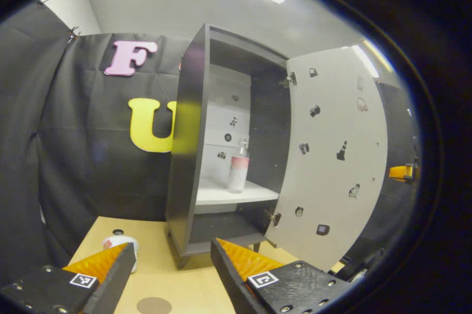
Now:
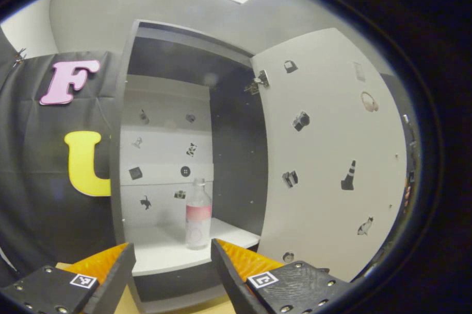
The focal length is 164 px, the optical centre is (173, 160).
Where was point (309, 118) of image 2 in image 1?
[320, 109]
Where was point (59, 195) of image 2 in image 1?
[119, 149]
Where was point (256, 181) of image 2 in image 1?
[280, 150]
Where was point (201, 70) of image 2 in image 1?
[247, 64]
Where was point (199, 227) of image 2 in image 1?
[239, 173]
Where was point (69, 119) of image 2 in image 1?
[132, 88]
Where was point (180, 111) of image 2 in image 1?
[228, 92]
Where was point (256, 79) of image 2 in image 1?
[288, 77]
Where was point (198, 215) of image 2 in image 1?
[240, 164]
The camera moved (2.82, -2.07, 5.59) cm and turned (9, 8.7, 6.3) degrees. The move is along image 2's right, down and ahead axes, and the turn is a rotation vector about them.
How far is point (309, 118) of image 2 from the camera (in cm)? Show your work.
Match in image 1: (320, 109)
Lens distortion: too large to triangulate
Depth ≈ 8.1 cm
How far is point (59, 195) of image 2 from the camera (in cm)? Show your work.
Match in image 1: (119, 149)
Lens distortion: too large to triangulate
Depth ≈ 17.5 cm
